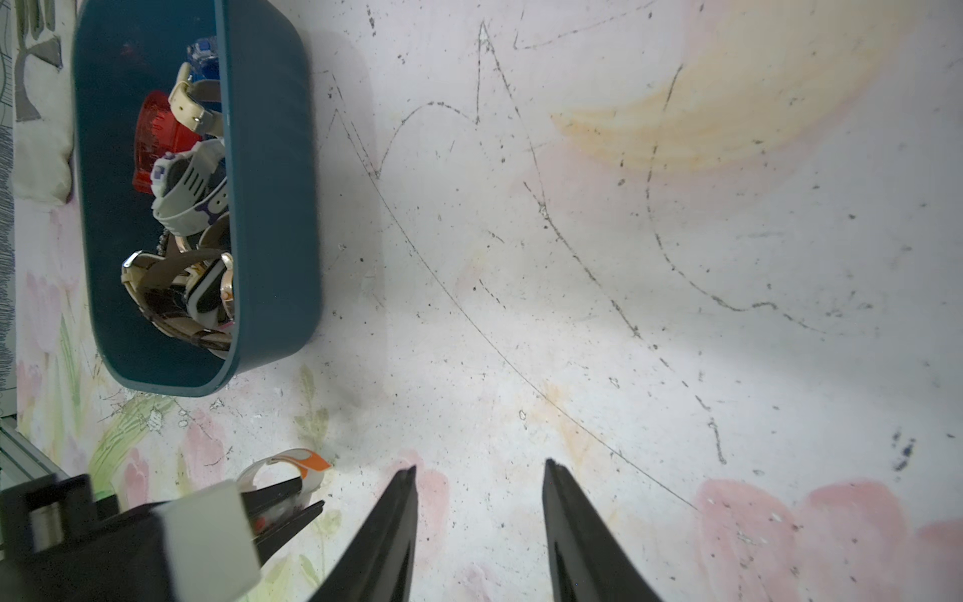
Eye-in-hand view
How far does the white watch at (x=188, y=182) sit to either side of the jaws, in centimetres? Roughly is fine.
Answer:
18 cm left.
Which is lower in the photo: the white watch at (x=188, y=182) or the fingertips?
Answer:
The fingertips.
